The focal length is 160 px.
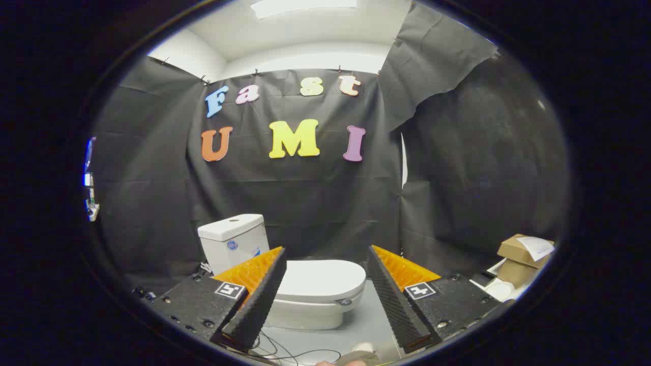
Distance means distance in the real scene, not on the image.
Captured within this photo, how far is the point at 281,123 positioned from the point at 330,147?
1.502 ft

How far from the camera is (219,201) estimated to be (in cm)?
112.5

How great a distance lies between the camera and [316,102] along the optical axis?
3.928ft

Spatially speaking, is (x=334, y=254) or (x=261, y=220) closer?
(x=261, y=220)

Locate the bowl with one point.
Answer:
(304,314)

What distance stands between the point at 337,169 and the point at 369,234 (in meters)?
0.657

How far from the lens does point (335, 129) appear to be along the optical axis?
47.81 inches

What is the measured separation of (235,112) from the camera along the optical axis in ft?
3.690

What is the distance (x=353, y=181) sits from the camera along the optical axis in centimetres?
128.6

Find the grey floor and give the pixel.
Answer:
[371, 319]

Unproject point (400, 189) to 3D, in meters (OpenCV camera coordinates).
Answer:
(0.513, 0.036, 1.120)

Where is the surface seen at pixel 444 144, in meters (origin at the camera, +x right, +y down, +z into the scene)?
(0.586, -0.241, 0.664)

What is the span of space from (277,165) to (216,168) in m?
0.560

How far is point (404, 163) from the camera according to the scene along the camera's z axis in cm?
108.8

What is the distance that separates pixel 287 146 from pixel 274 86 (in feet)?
2.331

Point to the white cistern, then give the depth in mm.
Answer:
(234, 241), 494 mm

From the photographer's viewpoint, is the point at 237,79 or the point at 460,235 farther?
the point at 237,79

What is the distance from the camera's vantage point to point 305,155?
1206 mm

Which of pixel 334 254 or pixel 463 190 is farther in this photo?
pixel 334 254

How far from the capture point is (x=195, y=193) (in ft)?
3.454
